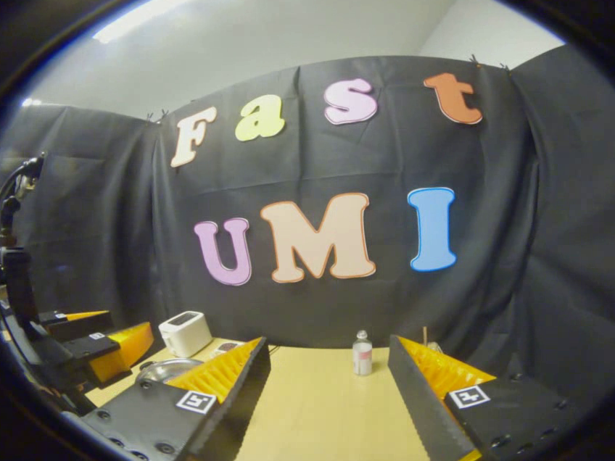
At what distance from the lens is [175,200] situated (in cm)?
85.4

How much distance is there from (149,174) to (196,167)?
0.921 ft

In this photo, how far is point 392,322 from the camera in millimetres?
768

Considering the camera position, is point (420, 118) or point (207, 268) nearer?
point (420, 118)

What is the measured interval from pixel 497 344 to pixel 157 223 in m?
1.58

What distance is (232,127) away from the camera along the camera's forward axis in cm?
80.4

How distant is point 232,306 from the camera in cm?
86.0

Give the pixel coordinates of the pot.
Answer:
[166,370]

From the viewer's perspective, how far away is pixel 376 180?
740 mm

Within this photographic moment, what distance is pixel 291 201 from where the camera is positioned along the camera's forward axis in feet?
2.57

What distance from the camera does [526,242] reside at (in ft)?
1.98

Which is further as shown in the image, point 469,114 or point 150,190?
point 150,190

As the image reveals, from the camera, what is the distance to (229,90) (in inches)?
31.07

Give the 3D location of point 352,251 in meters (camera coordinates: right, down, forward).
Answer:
(0.150, 0.080, 0.761)

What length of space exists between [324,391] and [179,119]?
4.288 ft

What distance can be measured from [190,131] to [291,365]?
112.2 cm

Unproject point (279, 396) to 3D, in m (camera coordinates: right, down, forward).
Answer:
(-0.099, 0.562, 0.535)
